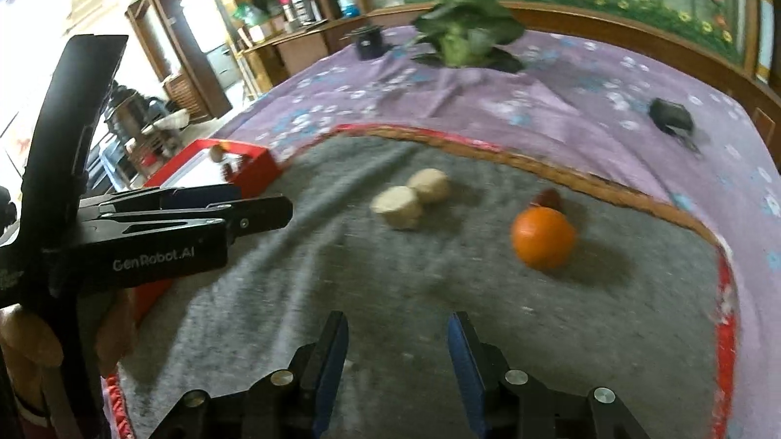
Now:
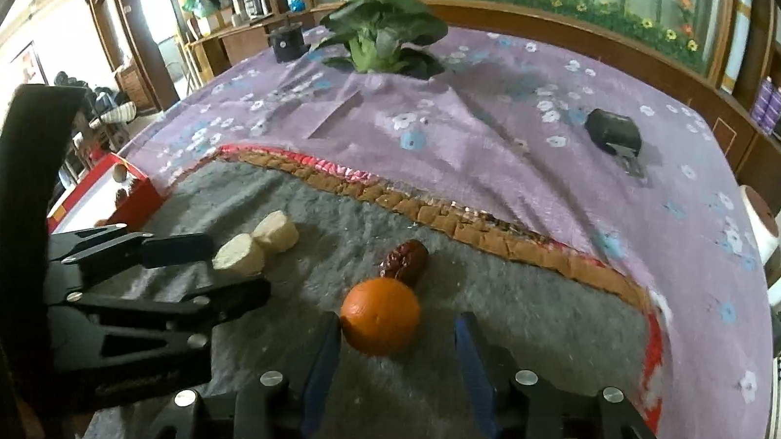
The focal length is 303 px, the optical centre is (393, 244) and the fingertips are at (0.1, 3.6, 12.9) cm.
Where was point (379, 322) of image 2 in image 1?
[548, 241]
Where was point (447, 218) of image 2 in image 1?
[567, 175]
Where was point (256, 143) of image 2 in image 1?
[377, 122]
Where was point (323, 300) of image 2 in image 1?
[483, 236]
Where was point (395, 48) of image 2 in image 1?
[488, 45]
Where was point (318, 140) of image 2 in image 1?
[437, 119]
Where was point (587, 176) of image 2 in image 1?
[657, 152]
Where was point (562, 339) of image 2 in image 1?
[659, 261]
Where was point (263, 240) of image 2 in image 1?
[420, 189]
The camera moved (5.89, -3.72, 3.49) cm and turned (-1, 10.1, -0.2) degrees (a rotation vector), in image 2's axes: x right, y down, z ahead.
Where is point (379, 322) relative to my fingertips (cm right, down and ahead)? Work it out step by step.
Match in image 1: (548, 241)
Lens distortion: too large to triangulate
Depth by eye ~ 11.3 cm
Right of the camera = (x - centre x) * depth / focal length = (379 - 393) * 11.3 / 303 = -0.5 cm
Down from the camera = (y - centre y) * depth / focal length = (322 - 244) * 11.3 / 303 = 2.9 cm
Offset = (right, down, depth) - fingertips = (-0.5, 2.9, 11.3) - (0.1, 3.6, 12.9) = (-0.6, -0.7, -1.6) cm
Would the fingertips close on that exact spot? maybe
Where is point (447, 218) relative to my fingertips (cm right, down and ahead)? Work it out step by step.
Match in image 1: (567, 175)
Lens distortion: too large to triangulate
Depth by eye ~ 16.9 cm
Right of the camera = (x - centre x) * depth / focal length = (447 - 393) * 16.9 / 303 = 3.0 cm
Down from the camera = (y - centre y) * depth / focal length = (218 - 244) * 16.9 / 303 = -1.5 cm
Offset = (right, down, depth) - fingertips = (3.0, -1.5, 16.9) - (0.1, 3.6, 12.9) = (2.9, -5.1, 4.0) cm
Would the fingertips close on that exact spot? no
